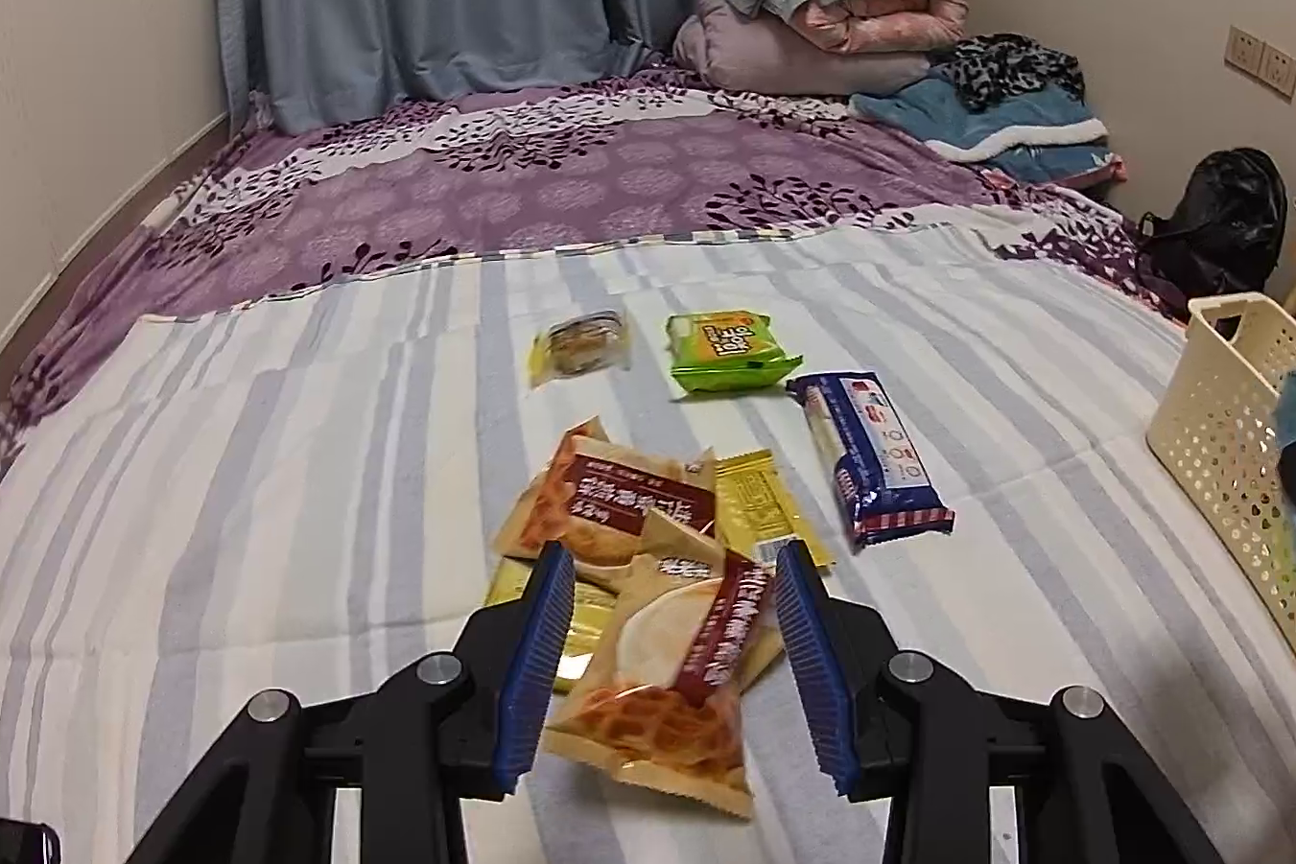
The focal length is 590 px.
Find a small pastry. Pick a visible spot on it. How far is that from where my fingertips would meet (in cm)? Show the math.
Where the fingertips would meet: pixel (668, 563), depth ~ 13.1 cm
Small pastry: pixel (581, 347), depth ~ 37.2 cm
Ahead = object depth - fingertip depth = 37.2 - 13.1 = 24.1 cm
Right of the fingertips ~ -5.6 cm
Down from the fingertips ~ -7.4 cm
Total distance = sqrt(ahead**2 + right**2 + down**2) = sqrt(24.1**2 + (-5.6)**2 + (-7.4)**2) = 25.8 cm
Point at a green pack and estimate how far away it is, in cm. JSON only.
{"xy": [725, 352], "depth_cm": 34.6}
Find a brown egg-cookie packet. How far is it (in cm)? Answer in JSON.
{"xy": [677, 684], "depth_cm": 17.2}
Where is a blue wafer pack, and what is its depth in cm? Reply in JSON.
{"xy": [874, 457], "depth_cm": 28.1}
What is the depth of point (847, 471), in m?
0.278
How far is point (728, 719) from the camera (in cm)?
17.4
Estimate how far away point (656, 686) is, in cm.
17.1
